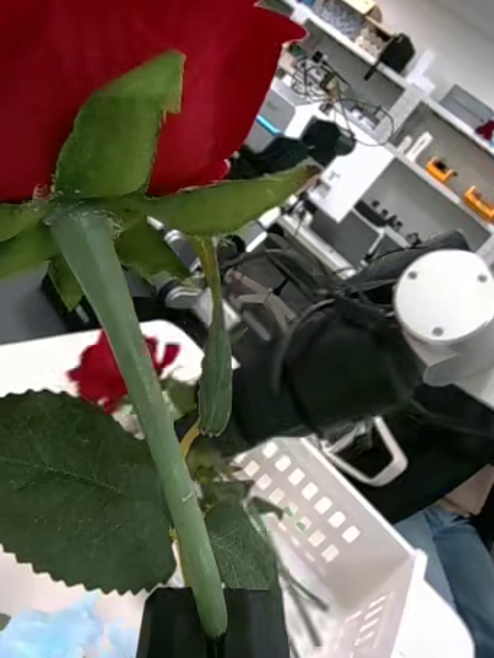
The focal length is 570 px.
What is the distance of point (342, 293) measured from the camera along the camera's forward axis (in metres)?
0.430

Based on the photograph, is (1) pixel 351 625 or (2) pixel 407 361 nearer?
(2) pixel 407 361

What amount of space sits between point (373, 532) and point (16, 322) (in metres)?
1.718

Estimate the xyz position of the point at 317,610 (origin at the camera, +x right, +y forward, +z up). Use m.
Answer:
(0.084, 0.683, -0.336)

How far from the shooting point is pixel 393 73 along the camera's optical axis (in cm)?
553.6

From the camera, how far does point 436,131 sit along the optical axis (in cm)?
551.5

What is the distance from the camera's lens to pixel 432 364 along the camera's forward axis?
38.4 cm

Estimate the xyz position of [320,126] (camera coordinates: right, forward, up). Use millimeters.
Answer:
(261, 2021, 720)

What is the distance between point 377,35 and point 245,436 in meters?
6.113

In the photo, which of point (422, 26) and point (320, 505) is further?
point (422, 26)

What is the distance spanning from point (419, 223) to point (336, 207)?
3.015 metres

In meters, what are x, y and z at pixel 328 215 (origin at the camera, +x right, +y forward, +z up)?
(0.412, 2.924, 0.583)

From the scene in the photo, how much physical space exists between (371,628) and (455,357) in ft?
1.270

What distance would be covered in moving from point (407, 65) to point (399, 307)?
6.075 meters

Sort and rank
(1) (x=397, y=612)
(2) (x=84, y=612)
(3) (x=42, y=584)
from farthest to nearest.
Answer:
(1) (x=397, y=612), (3) (x=42, y=584), (2) (x=84, y=612)

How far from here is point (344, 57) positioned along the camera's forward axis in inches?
226.18

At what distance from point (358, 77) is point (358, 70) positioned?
7.3 cm

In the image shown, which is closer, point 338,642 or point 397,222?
point 338,642

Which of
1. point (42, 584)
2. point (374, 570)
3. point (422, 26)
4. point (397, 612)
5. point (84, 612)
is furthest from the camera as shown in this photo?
point (422, 26)

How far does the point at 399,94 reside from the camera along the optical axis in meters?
5.539

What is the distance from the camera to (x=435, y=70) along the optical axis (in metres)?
5.565

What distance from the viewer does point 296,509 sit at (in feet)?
2.531

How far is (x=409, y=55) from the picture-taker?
5.577 metres
